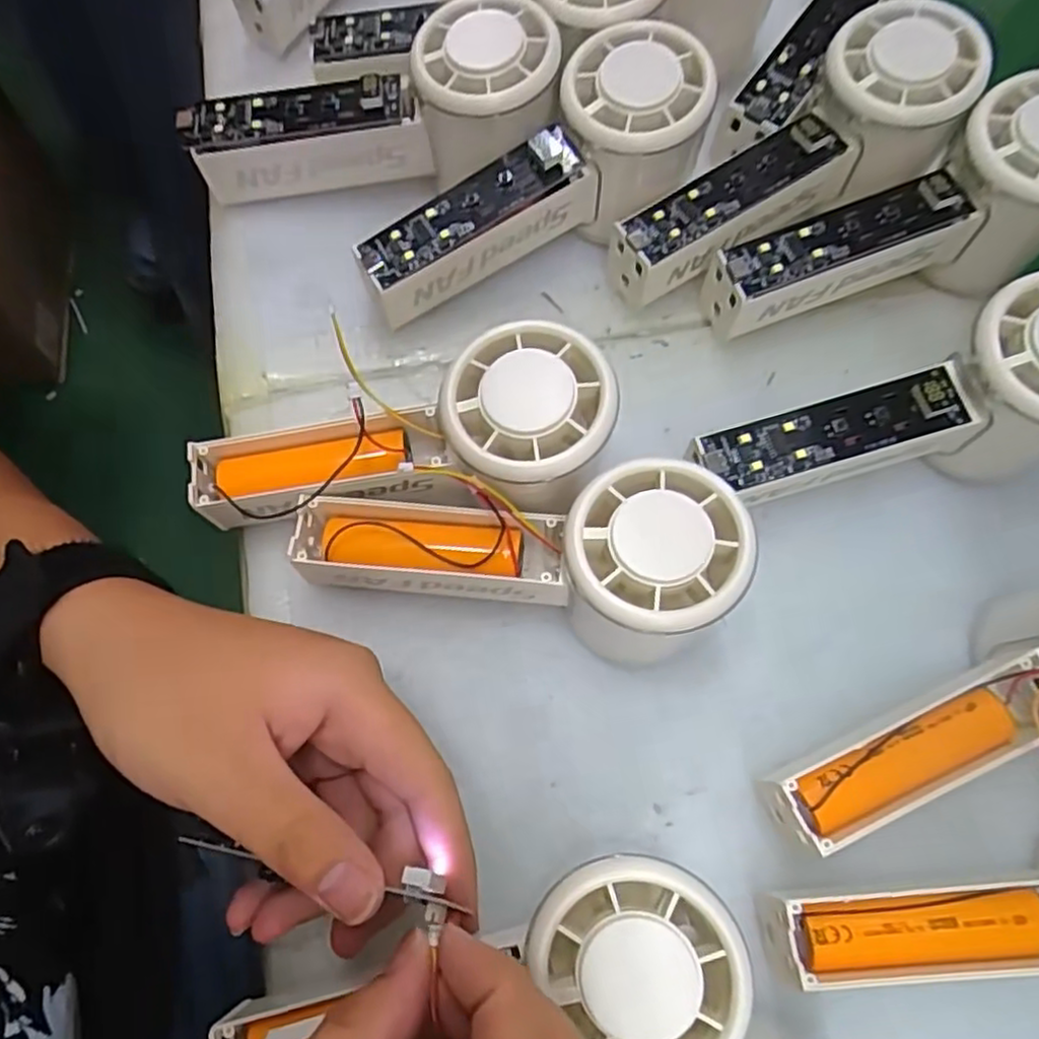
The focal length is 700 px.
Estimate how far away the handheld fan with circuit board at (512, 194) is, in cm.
28.9
